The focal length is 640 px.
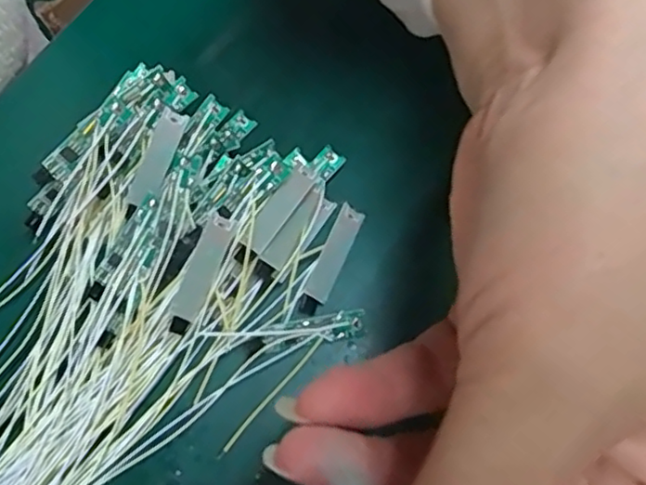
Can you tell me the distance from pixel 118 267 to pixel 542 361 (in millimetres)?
135

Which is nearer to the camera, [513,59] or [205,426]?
[513,59]

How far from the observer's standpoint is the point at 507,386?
97 mm

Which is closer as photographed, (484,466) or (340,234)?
(484,466)

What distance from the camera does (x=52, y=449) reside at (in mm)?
177

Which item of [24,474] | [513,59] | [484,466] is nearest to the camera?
[484,466]

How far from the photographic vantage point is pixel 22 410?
18.2cm

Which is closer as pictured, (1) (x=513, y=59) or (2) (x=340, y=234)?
(1) (x=513, y=59)

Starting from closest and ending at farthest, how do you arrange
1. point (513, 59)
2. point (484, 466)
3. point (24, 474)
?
point (484, 466), point (513, 59), point (24, 474)

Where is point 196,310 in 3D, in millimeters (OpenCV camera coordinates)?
(-37, 20, 184)

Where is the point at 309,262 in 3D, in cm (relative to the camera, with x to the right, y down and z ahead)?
(-0.4, 0.6, 20.6)

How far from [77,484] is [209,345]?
5.3 cm

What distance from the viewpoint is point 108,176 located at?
0.639ft

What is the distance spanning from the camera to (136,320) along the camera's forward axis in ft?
0.61

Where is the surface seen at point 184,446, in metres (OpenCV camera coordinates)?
(-0.041, 0.060, 0.187)

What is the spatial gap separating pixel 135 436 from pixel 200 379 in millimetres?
24

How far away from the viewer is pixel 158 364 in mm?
185

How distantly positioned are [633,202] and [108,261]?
0.15 meters

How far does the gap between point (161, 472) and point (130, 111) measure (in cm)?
10.9

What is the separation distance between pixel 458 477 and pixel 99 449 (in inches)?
4.64

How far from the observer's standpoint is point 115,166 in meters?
0.20

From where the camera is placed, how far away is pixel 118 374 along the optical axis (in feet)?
0.60

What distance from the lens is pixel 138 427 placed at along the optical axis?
18.3 cm
